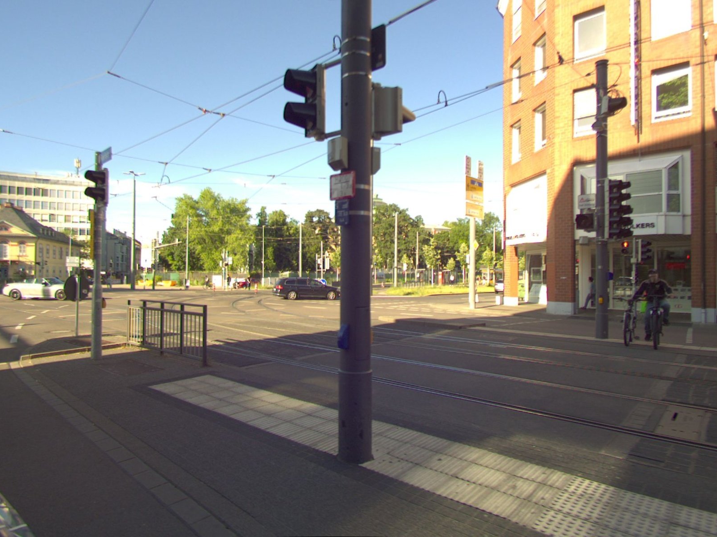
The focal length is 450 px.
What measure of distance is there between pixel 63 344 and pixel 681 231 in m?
20.6

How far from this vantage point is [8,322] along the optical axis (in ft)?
45.3

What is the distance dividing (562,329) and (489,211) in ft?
31.2

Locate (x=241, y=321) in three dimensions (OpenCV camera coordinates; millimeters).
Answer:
(-3889, 1711, 14645)

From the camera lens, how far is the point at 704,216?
17.3m

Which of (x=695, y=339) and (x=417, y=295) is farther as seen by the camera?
(x=417, y=295)

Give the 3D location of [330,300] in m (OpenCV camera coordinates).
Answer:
(-1.88, 2.10, 29.99)

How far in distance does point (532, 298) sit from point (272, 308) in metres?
16.5

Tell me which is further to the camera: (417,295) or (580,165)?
(417,295)

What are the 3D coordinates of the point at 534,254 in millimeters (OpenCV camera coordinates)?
(10789, -817, 28064)

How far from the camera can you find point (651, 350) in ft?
30.4

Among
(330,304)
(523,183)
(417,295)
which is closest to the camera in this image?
(523,183)

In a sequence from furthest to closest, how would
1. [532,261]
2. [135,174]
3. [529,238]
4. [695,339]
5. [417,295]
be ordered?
[135,174], [417,295], [532,261], [529,238], [695,339]

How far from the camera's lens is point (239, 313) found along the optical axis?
17538mm

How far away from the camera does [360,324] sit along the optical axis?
1442cm

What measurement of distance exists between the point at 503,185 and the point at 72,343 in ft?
74.5

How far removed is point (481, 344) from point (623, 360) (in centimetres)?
271

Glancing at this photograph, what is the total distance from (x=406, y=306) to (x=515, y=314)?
7.02 m

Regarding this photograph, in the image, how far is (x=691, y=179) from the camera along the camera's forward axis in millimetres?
17913

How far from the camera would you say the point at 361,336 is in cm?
1149

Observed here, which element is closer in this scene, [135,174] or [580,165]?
[580,165]

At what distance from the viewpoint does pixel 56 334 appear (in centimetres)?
1084

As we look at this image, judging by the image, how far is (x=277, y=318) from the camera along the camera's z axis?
15595mm
